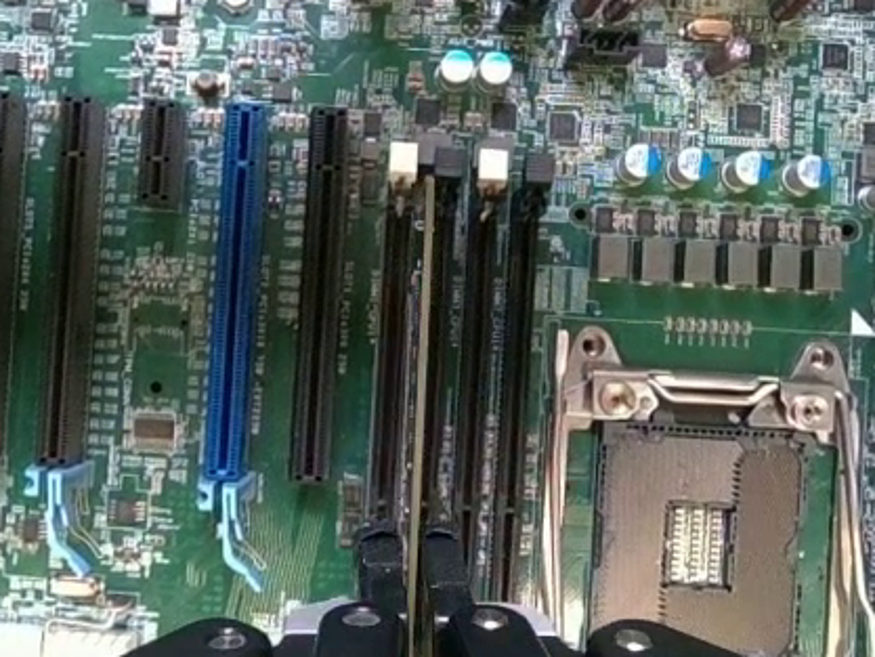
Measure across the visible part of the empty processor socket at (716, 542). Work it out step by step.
Physical size ~ 4.7 cm
Opposite edges: (604, 535), (796, 547)
Size in pixels = sqrt((796 - 604)**2 + (547 - 535)**2) = 192 px
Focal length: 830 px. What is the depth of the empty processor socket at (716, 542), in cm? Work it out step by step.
Depth = focal length * physical size / size in pixels = 830 * 4.7 / 192 = 20.3 cm
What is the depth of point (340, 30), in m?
0.207
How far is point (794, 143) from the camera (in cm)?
20.4
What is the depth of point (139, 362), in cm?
20.7
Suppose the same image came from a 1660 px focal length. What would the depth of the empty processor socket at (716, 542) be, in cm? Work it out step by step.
Depth = focal length * physical size / size in pixels = 1660 * 4.7 / 192 = 40.6 cm
